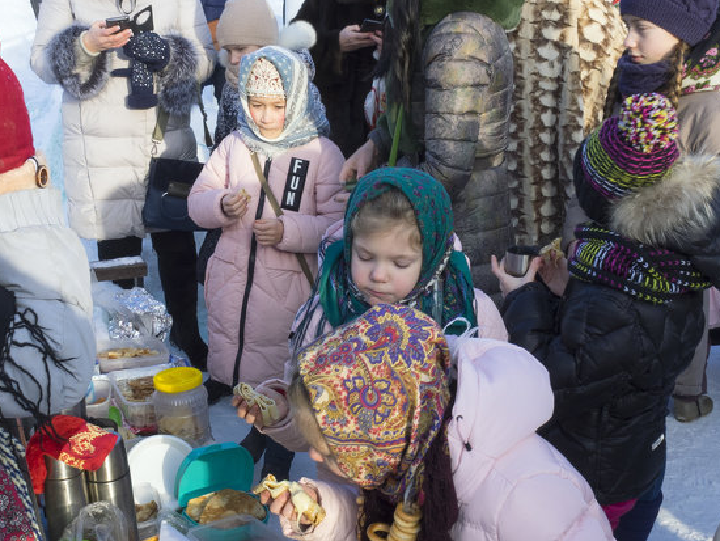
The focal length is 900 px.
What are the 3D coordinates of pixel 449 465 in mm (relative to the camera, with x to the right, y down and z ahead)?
(174, 379, 1731)

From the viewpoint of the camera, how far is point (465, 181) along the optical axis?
3.27 m

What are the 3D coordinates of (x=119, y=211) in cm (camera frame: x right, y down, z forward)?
(-127, -31, 476)

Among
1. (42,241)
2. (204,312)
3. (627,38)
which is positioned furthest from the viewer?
(204,312)

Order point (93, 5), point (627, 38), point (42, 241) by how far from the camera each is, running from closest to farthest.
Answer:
point (42, 241) → point (627, 38) → point (93, 5)

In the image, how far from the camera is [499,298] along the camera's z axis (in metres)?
3.57

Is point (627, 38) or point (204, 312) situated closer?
point (627, 38)

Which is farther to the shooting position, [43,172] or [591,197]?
[591,197]

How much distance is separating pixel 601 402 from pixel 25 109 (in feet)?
5.86

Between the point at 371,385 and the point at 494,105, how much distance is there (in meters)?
1.88

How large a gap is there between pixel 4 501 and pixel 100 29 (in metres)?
3.25

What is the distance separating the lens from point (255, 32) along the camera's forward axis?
16.4ft

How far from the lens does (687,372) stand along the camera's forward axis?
437 centimetres

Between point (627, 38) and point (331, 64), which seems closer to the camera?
point (627, 38)

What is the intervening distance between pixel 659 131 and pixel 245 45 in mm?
2997

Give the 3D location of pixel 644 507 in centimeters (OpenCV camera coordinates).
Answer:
(99, 83, 311)

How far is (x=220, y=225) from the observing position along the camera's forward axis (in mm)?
3693

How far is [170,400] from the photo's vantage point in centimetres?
364

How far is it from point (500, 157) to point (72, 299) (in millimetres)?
2313

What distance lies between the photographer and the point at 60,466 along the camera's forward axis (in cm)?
264

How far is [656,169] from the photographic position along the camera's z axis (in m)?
2.60

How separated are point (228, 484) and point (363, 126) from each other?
9.23 ft

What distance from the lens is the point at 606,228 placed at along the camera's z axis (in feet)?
8.84
